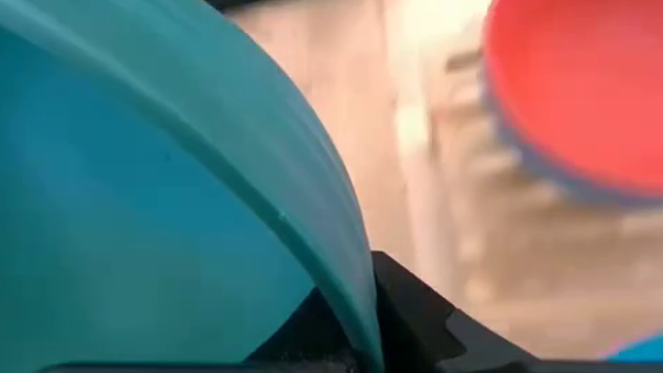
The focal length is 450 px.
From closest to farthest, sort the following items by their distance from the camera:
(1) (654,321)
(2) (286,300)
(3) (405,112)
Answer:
1. (2) (286,300)
2. (1) (654,321)
3. (3) (405,112)

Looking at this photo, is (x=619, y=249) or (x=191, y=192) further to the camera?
(x=619, y=249)

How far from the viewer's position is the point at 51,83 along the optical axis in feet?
0.364

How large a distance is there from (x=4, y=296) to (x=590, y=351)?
272 mm

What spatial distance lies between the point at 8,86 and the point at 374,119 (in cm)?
42.6

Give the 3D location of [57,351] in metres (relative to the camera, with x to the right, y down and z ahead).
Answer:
(-0.086, 0.052, 0.133)

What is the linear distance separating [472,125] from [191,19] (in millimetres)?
258

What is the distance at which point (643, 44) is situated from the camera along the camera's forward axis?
254 millimetres

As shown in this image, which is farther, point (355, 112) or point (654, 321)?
point (355, 112)

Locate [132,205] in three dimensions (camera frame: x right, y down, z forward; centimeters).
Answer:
(-6.0, 0.6, 13.1)

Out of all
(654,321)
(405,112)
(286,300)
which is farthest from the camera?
(405,112)

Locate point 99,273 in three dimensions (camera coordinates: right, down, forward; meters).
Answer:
(-0.073, 0.027, 0.135)

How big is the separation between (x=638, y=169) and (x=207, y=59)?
0.668 feet

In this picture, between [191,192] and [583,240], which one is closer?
[191,192]

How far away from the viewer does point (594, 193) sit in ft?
0.686

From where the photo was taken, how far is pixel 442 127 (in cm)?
30.8

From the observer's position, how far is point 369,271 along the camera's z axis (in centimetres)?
8.0

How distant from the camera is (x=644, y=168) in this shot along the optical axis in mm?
203

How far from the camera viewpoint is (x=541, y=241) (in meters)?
0.268

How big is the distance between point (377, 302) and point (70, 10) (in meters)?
0.066

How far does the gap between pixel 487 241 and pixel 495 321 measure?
47 mm

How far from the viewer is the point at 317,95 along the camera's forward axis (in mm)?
542

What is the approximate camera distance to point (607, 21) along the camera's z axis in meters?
0.253
